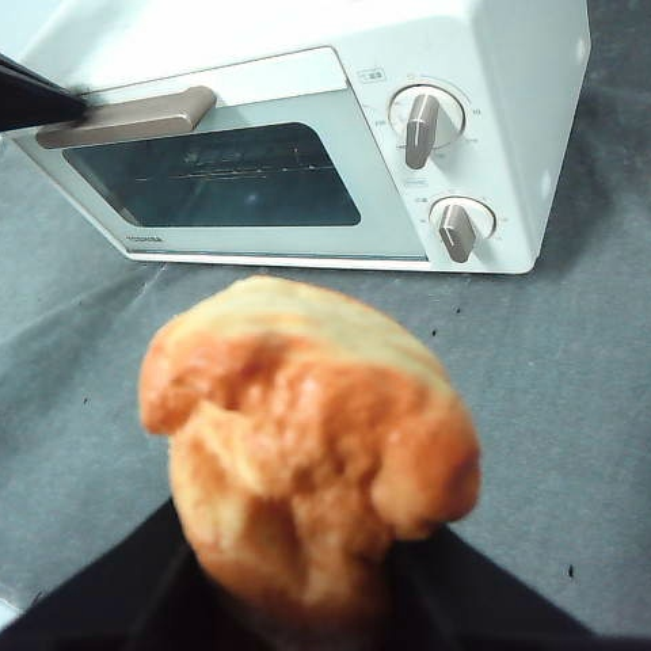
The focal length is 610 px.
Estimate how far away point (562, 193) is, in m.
0.420
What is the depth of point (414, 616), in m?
0.076
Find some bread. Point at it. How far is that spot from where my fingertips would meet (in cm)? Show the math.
Where the fingertips would meet: pixel (292, 470), depth ≈ 12.3 cm
Bread: pixel (311, 440), depth ≈ 7.7 cm
Ahead = object depth - fingertip depth = 7.7 - 12.3 = -4.6 cm
Right of the fingertips ≈ 0.2 cm
Down from the fingertips ≈ -1.5 cm
Straight-line distance = √(ahead² + right² + down²) = √((-4.6)² + 0.2² + (-1.5)²) = 4.8 cm
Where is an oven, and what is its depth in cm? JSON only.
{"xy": [480, 82], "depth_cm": 26.6}
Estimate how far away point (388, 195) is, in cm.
35.5
